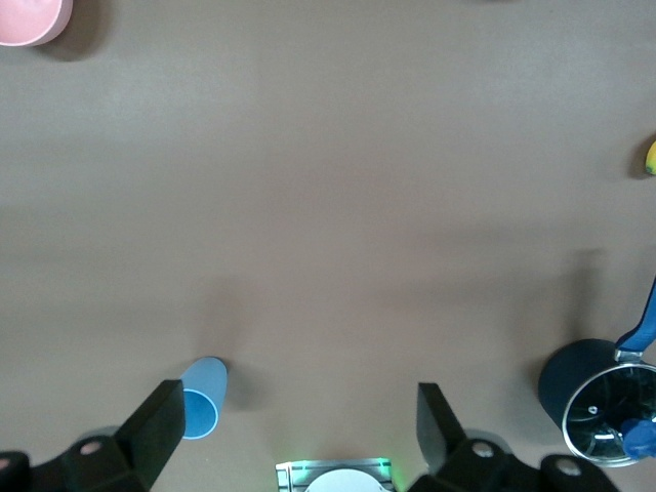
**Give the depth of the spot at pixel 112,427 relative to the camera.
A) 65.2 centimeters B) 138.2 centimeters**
A

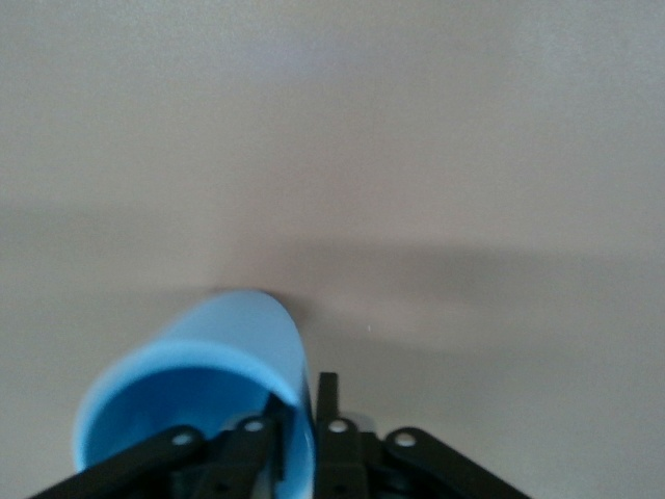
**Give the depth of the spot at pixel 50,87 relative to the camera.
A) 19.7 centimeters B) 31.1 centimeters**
A

